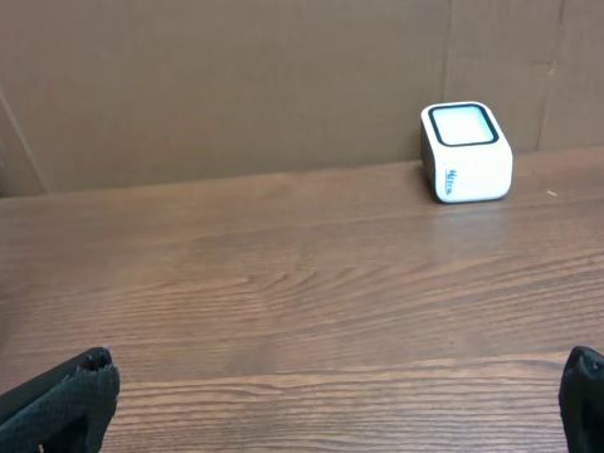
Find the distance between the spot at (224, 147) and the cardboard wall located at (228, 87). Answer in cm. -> 9.4
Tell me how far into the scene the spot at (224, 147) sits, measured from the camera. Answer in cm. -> 64.7
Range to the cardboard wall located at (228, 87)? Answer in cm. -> 59.5
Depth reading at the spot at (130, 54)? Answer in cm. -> 58.3
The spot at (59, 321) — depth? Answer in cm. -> 38.5
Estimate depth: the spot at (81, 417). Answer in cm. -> 8.6
